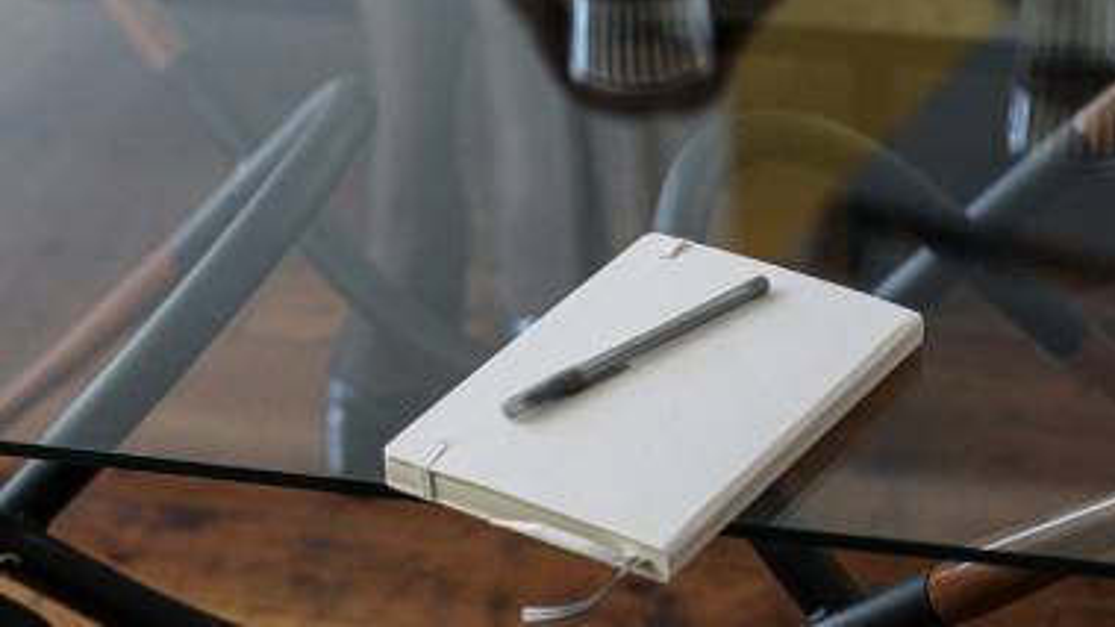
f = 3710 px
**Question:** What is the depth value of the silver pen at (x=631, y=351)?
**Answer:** 1.55 metres

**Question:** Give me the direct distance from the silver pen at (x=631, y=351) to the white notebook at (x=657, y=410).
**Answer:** 0.04 metres

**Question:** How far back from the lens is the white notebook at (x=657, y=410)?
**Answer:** 1.51 metres

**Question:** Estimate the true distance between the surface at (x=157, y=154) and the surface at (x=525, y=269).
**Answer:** 0.24 metres

